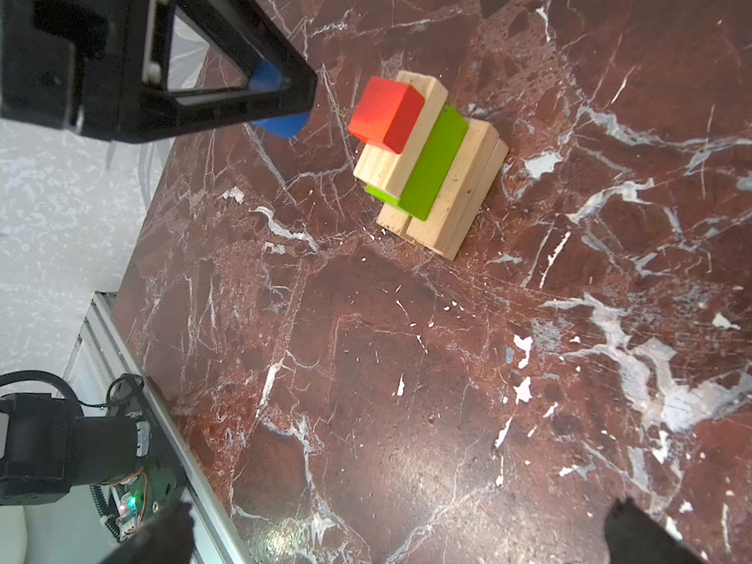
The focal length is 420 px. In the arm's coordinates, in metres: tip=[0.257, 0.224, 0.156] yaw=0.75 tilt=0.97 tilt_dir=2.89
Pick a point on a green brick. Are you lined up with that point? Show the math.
Green brick: pixel (433, 164)
Where the gripper would land, going straight down: (573, 466)
Error right in the picture ≈ -0.044 m
Error up in the picture ≈ 0.153 m
Picture right, in the arm's axes = (cos(yaw), sin(yaw)) = (cos(0.75), sin(0.75)) = (0.732, 0.682)
Picture up, in the arm's axes = (-sin(yaw), cos(yaw)) = (-0.682, 0.732)
Move = error right × picture right + error up × picture up = -0.044 × (0.732, 0.682) + 0.153 × (-0.682, 0.732) = (-0.137, 0.082) m
Goal = tip + move = (0.257, 0.224) + (-0.137, 0.082) = (0.120, 0.306) m
Length of the move = √((-0.137)² + 0.082²) = 0.160 m
Lined up (within 0.02 m)? 0.160 ≥ 0.02, so no
